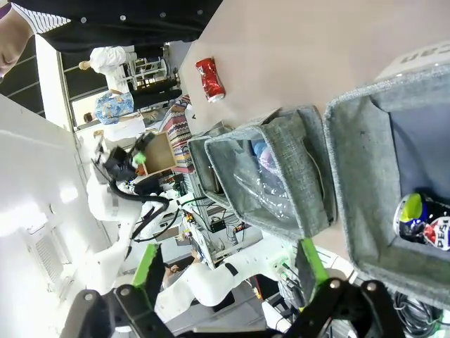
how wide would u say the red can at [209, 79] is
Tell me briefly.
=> I'd estimate 5.0 centimetres.
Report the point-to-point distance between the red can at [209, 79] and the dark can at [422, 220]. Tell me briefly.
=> Approximately 61.4 centimetres.
